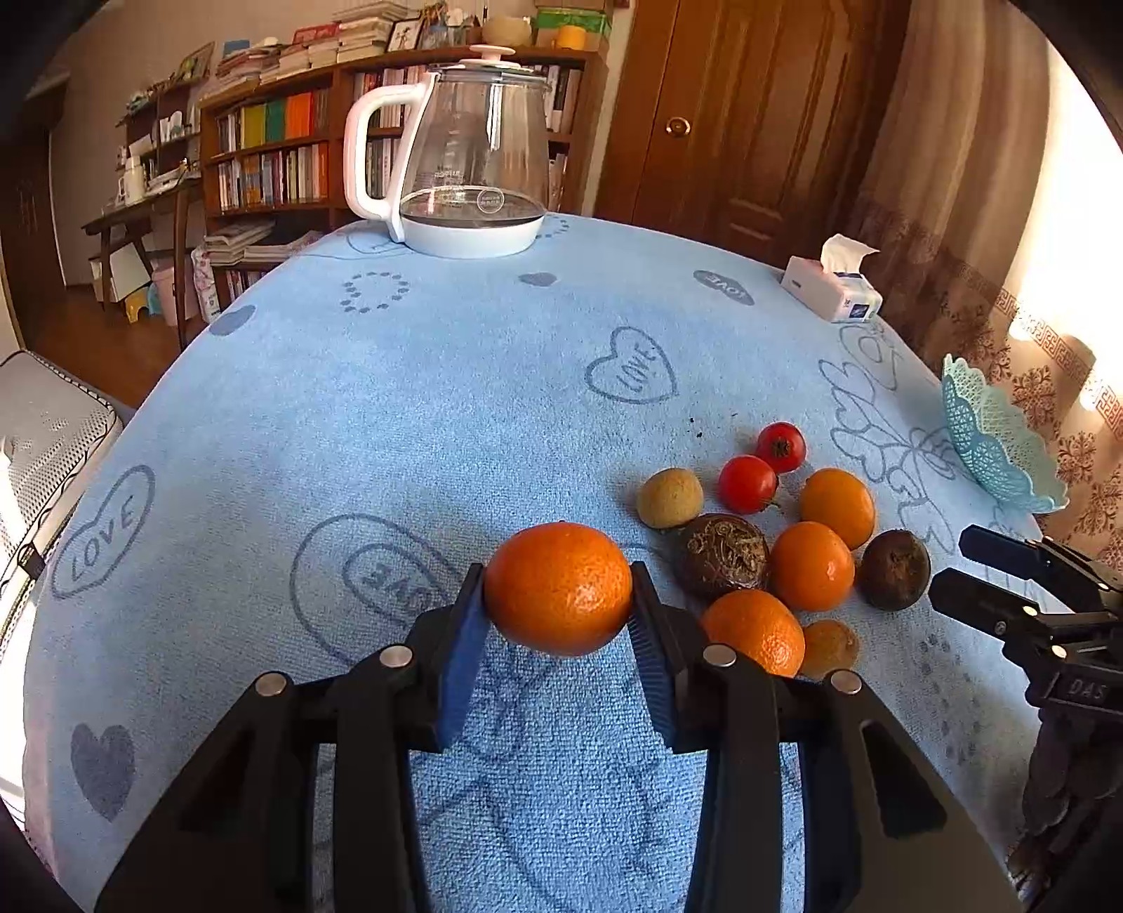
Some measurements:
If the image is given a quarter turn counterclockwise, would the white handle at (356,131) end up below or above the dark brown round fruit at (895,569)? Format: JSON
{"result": "below"}

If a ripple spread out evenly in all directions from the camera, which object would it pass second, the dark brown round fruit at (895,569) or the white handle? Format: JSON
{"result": "the white handle"}

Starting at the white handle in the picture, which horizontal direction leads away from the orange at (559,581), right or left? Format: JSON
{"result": "left"}

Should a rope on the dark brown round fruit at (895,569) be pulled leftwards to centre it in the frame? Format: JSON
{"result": "yes"}

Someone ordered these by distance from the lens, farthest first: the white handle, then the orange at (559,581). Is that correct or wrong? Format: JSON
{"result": "correct"}

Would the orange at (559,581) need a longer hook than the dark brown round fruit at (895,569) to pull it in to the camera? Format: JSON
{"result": "no"}

